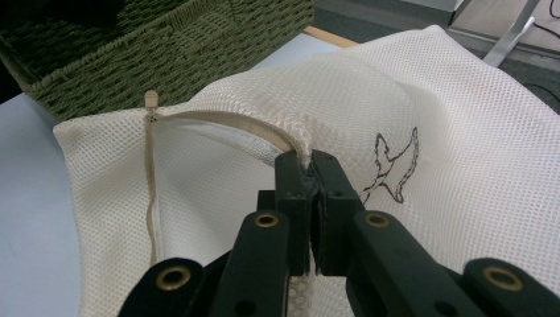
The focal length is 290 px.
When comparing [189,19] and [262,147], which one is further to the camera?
[189,19]

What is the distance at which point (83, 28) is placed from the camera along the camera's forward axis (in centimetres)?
46.6

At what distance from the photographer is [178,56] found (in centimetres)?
32.8

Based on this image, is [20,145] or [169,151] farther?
[20,145]

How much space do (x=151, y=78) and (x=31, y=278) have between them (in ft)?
0.755

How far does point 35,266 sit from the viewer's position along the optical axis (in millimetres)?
282

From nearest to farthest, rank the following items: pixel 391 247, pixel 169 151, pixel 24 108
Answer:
pixel 391 247, pixel 169 151, pixel 24 108

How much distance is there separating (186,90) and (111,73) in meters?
0.088

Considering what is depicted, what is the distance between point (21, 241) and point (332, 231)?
1.202 feet

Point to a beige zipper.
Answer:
[153, 192]

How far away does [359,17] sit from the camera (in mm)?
1564

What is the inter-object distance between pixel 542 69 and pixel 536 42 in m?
0.136

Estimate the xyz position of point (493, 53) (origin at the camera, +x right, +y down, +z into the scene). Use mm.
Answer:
(931, -456, 1240)

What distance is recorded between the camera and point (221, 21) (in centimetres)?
34.2

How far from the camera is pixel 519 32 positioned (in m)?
1.257

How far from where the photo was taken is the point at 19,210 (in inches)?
12.69

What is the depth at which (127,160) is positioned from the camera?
0.592ft

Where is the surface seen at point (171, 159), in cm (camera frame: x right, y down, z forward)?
(-6.9, 0.1, 18.2)
